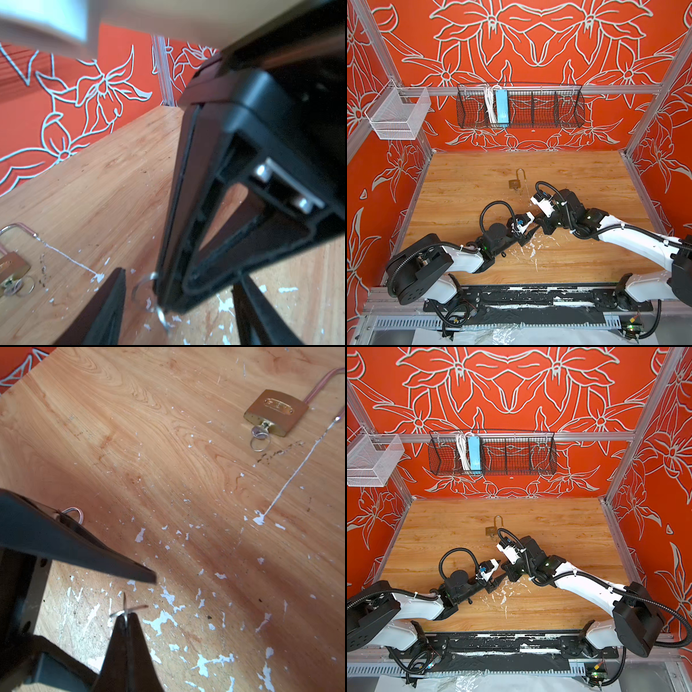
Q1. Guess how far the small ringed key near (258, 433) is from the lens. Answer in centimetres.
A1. approx. 28.6 cm

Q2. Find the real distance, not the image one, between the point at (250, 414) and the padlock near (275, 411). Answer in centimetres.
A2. approx. 2.9 cm

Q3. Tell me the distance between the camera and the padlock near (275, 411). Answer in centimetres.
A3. approx. 28.4 cm

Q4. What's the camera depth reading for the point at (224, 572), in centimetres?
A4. approx. 23.7 cm

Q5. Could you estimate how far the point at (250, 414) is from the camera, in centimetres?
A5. approx. 29.0 cm

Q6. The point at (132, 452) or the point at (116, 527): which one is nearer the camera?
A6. the point at (116, 527)

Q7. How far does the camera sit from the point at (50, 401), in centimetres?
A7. approx. 35.0 cm

